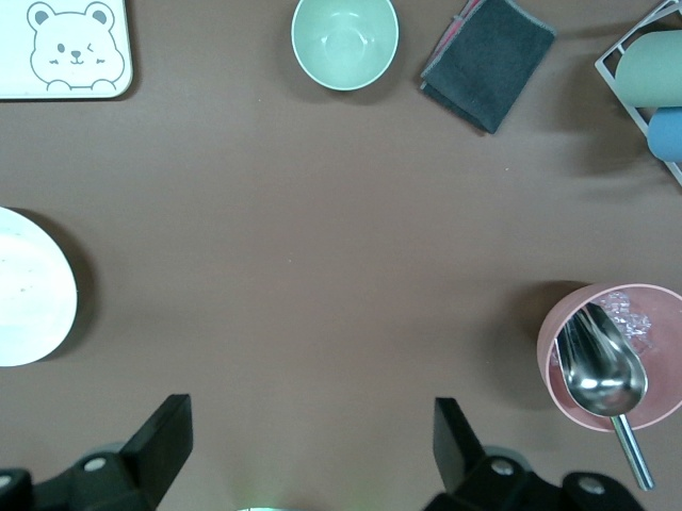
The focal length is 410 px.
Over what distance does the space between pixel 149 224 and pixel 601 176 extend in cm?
61.2

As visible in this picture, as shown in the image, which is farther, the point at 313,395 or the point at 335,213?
the point at 313,395

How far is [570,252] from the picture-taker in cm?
56.9

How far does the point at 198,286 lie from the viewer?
577 mm

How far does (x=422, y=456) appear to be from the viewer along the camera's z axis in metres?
0.633

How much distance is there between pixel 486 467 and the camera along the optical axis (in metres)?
0.105

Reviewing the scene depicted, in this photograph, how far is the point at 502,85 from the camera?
0.510 m

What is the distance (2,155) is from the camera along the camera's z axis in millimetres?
538

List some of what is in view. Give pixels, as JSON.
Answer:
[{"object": "pink bowl", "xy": [666, 357]}]

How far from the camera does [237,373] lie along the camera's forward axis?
604 millimetres

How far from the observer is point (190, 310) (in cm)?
58.4

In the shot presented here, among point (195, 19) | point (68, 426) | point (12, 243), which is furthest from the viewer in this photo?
point (68, 426)

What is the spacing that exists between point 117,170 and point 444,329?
498 mm

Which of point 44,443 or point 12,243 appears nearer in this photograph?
point 12,243

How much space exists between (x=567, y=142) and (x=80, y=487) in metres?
0.604

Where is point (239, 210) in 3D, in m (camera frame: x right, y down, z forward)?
(-0.141, -0.063, 0.555)

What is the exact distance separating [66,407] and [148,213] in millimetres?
329

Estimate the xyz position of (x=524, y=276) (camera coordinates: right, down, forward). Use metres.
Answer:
(0.254, 0.027, 0.576)
